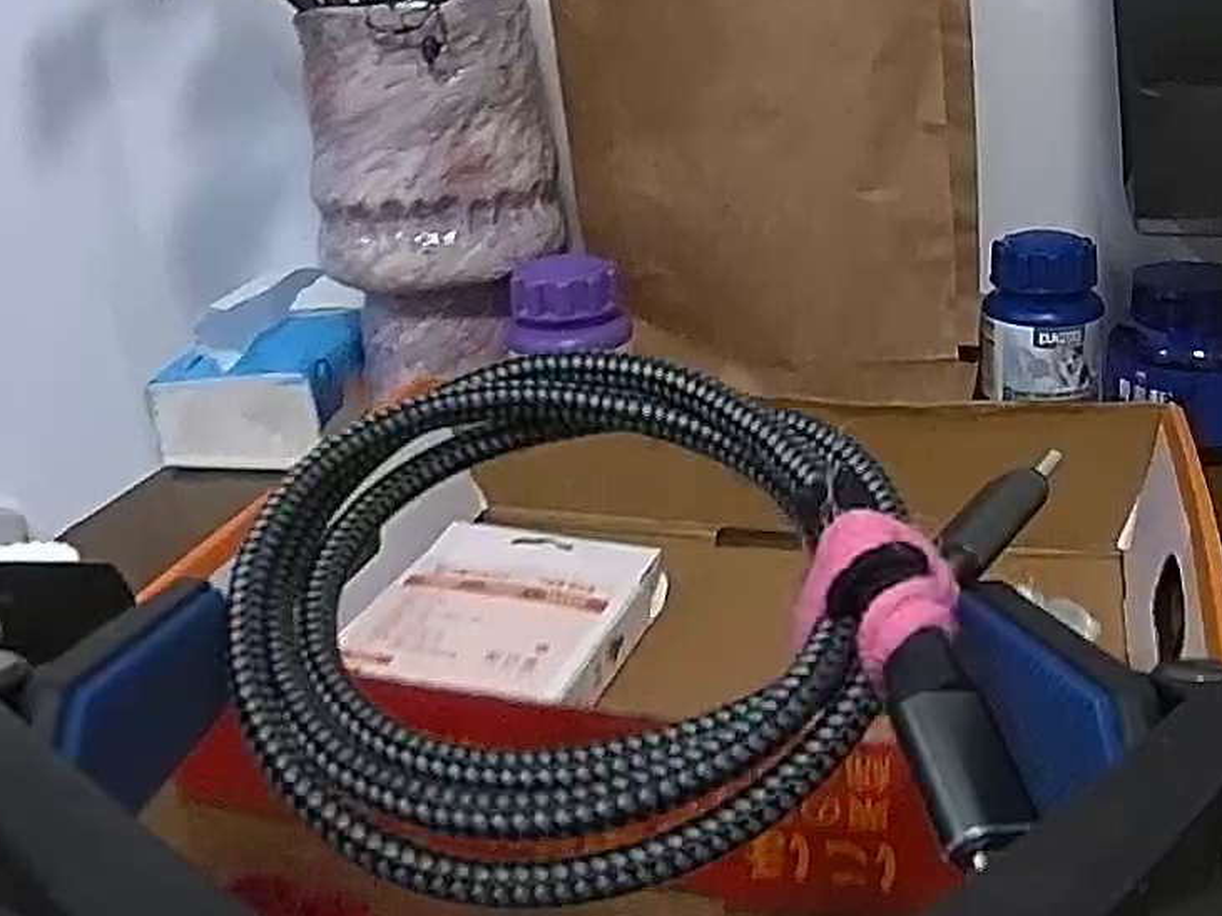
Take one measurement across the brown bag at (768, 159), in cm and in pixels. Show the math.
Physical size ≈ 20.6 cm
Opposite edges: (572, 171), (974, 148)
Apparent size = √((974 - 572)² + (171 - 148)²) = 403 px
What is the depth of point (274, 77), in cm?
76.4
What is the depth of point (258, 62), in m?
0.764
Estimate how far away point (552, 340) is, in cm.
59.8
